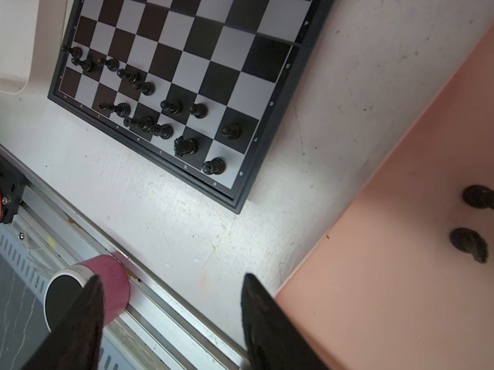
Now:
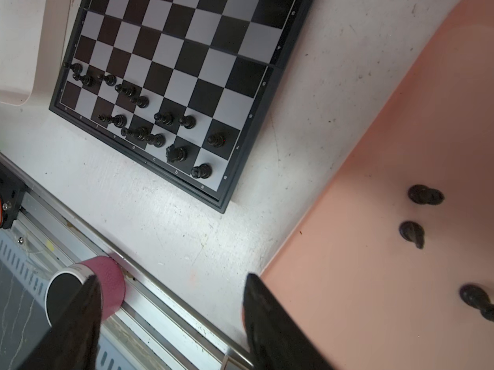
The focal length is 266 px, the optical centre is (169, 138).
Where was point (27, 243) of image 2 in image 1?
[28, 239]
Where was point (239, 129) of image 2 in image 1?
[258, 118]
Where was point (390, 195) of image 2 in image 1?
[439, 196]
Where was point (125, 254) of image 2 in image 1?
[129, 254]
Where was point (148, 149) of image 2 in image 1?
[154, 141]
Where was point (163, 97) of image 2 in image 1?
[170, 82]
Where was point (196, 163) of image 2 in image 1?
[207, 157]
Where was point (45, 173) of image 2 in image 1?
[45, 166]
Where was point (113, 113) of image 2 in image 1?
[115, 101]
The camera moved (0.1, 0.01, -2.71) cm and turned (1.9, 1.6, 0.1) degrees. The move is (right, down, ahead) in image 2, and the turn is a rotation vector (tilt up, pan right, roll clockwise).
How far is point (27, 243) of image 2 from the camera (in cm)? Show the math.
Match in image 1: (28, 239)
Lens distortion: small, but non-square pixels can throw off triangulation
Depth ~ 37.2 cm
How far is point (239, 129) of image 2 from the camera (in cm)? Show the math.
Match in image 1: (258, 118)
Lens distortion: small
Without the rotation = (258, 118) rotated by (-1.9, -1.6, -0.1) degrees = (250, 127)
Shift in x = 250 - 239 = 11 px
Pixels from centre = 250 - 169 = 81 px
Depth = (focal length * move right - pixels from centre * move ahead) / shift = (266 * 0.1 - 81 * (-2.71)) / 11 = (26.6 - (-219.51)) / 11 = 246.11 / 11 = 22.4 cm
